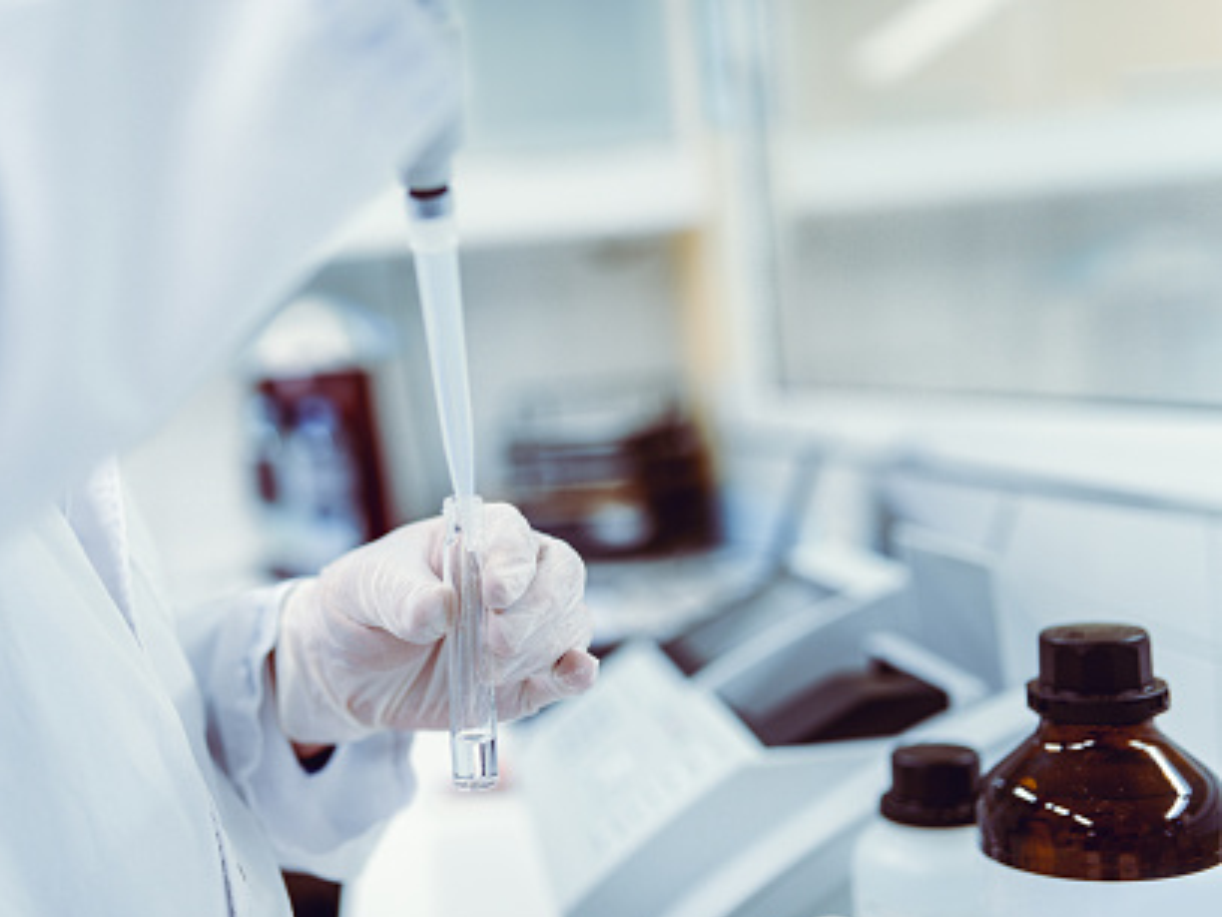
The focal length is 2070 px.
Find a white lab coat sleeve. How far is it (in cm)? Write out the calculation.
Pixel: (268, 756)
Endpoints: (202, 615), (363, 861)
Size in pixels = sqrt((363 - 202)^2 + (861 - 615)^2) = 294 px
Actual size ≈ 12.0 cm
Distance = focal length * actual size / size in pixels = 2070 * 12.0 / 294 = 84.5 cm
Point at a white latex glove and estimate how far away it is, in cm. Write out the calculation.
Pixel: (408, 621)
Endpoints: (274, 672), (582, 591)
Size in pixels = sqrt((582 - 274)^2 + (672 - 591)^2) = 318 px
Actual size ≈ 11.7 cm
Distance = focal length * actual size / size in pixels = 2070 * 11.7 / 318 = 76.2 cm
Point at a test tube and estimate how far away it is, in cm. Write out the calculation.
Pixel: (468, 654)
Endpoints: (462, 498), (474, 789)
Size in pixels = sqrt((474 - 462)^2 + (789 - 498)^2) = 291 px
Actual size ≈ 10.0 cm
Distance = focal length * actual size / size in pixels = 2070 * 10.0 / 291 = 71.1 cm
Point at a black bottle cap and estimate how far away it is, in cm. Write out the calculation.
Pixel: (1097, 675)
Endpoints: (1040, 669), (1166, 684)
Size in pixels = sqrt((1166 - 1040)^2 + (684 - 669)^2) = 127 px
Actual size ≈ 4.2 cm
Distance = focal length * actual size / size in pixels = 2070 * 4.2 / 127 = 68.5 cm
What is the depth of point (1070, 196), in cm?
111.6
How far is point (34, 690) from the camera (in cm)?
68.7
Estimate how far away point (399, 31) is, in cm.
56.2
